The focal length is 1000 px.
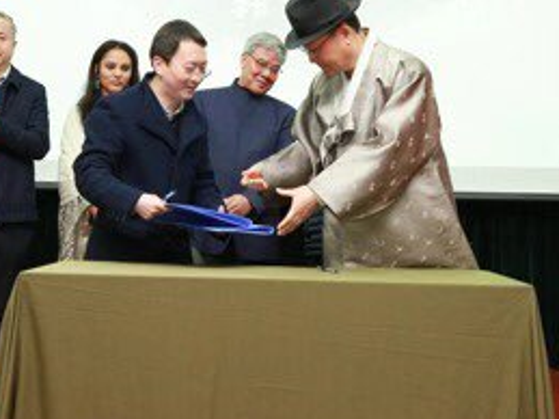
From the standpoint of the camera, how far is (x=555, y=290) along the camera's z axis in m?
5.69

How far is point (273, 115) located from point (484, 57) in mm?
1714

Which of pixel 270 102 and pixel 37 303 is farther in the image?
pixel 270 102

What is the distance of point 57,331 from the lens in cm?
241

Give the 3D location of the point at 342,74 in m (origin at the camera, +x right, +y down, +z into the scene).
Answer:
(0.18, -0.39, 2.83)

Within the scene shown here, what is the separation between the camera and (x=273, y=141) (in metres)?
3.75

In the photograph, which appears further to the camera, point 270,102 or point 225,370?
point 270,102

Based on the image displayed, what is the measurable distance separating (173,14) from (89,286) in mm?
2881

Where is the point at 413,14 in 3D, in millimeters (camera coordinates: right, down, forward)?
(679, -994, 5041)

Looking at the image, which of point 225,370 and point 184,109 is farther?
point 184,109

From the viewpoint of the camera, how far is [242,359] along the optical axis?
7.79 ft

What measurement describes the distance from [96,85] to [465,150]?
1.96m

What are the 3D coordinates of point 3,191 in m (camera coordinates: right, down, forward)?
(-1.08, -0.07, 3.85)

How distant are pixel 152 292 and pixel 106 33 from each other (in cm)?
294

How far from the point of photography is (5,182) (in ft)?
12.7

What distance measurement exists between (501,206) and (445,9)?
122 centimetres

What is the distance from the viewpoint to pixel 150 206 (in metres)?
2.71

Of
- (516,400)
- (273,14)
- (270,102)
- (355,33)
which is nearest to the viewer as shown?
(516,400)

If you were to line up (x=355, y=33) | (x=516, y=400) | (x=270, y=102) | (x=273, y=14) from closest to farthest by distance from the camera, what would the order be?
(x=516, y=400), (x=355, y=33), (x=270, y=102), (x=273, y=14)

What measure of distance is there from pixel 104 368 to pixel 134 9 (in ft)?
9.82

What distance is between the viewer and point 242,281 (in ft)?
7.78

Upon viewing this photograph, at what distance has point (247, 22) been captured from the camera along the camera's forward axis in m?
5.00

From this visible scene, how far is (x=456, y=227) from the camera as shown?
106 inches
